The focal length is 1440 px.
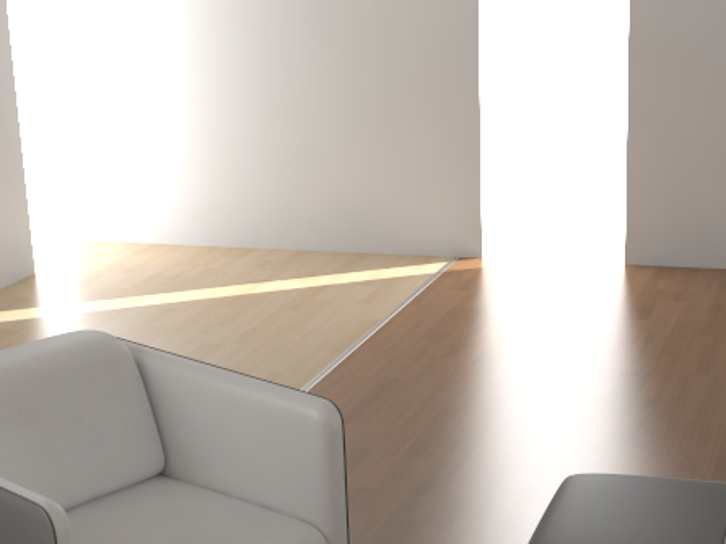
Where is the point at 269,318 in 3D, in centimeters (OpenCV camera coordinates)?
(-40, 20, 621)

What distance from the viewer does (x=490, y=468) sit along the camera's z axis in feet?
14.6

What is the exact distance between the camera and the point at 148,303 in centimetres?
652

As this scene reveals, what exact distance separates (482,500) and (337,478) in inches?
46.0

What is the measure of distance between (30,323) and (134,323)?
467mm

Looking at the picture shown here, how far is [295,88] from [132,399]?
13.0 ft

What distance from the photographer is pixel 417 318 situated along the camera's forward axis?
6.13m

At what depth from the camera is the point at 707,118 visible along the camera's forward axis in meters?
6.61

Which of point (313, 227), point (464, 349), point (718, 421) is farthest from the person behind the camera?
point (313, 227)

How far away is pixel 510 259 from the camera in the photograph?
7068 millimetres

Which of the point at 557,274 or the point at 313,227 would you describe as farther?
the point at 313,227

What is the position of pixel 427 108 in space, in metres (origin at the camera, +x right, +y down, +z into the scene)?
(0.31, -0.79, 7.03)

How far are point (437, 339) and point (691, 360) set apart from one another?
1.02 m

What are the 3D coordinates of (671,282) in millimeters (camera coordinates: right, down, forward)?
(1396, 50, 6541)

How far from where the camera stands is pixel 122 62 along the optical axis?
751 cm

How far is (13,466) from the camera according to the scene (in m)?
3.23

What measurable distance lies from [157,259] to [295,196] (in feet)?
2.54

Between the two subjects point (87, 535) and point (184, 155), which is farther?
point (184, 155)

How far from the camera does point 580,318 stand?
6034mm

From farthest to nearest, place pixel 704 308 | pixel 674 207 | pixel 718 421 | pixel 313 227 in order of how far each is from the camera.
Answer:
pixel 313 227 > pixel 674 207 > pixel 704 308 > pixel 718 421

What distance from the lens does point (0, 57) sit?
682 cm

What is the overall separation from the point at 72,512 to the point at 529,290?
350 cm

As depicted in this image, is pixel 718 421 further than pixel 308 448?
Yes
